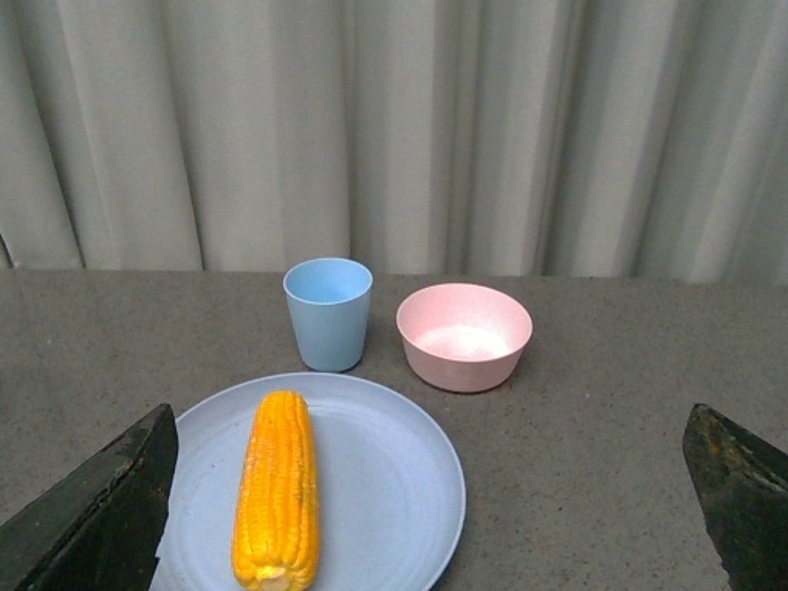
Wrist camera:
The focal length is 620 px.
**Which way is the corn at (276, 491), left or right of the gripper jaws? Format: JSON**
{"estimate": "left"}

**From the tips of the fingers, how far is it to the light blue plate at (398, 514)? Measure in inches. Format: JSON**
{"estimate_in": 13}

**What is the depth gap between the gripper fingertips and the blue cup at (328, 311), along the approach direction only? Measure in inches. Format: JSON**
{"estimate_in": 14}

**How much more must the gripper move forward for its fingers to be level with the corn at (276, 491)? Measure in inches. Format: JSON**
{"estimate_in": 7}

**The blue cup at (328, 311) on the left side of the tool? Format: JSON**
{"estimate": true}

